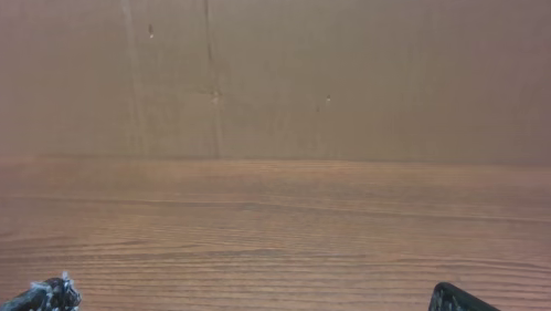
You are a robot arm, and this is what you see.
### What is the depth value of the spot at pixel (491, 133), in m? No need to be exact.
0.58 metres

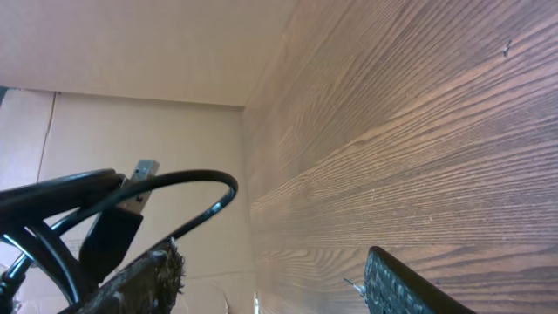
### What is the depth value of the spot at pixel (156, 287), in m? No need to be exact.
0.07 metres

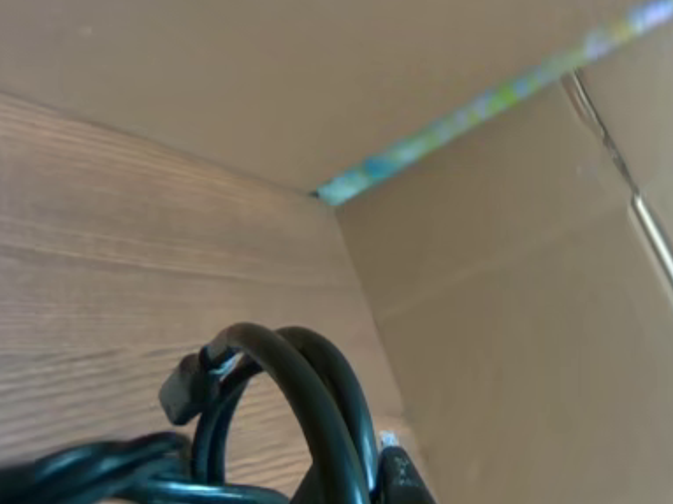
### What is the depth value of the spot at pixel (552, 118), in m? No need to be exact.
0.82 metres

